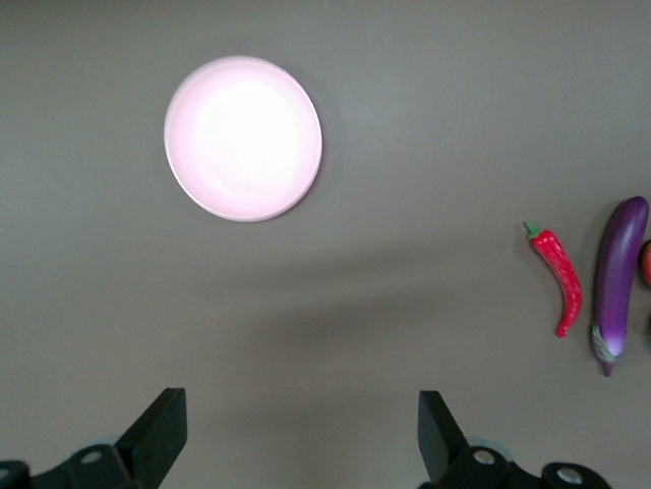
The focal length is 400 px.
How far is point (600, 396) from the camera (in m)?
0.57
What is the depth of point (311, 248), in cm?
53.9
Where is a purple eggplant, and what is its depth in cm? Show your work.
Location: (627, 224)
Edge pixels: (600, 363), (630, 198)
Apparent size = √((630 − 600)² + (363 − 198)²) = 168 px
True size ≈ 22.6 cm
Distance = focal length × true size / apparent size = 400 × 22.6 / 168 = 53.8 cm
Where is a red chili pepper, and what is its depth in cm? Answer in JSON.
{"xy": [545, 243], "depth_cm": 51.2}
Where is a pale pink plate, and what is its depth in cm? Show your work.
Location: (242, 129)
Edge pixels: (243, 57), (243, 220)
Apparent size = 220 − 57 = 163 px
True size ≈ 19.9 cm
Distance = focal length × true size / apparent size = 400 × 19.9 / 163 = 48.8 cm
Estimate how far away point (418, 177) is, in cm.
52.1
